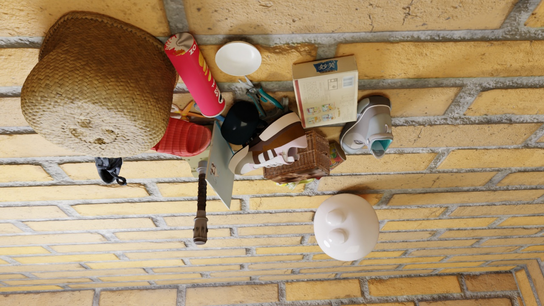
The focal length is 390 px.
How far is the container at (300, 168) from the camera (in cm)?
118.8
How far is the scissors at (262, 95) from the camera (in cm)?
101.1
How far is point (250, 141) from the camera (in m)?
1.168
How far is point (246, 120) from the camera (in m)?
1.018
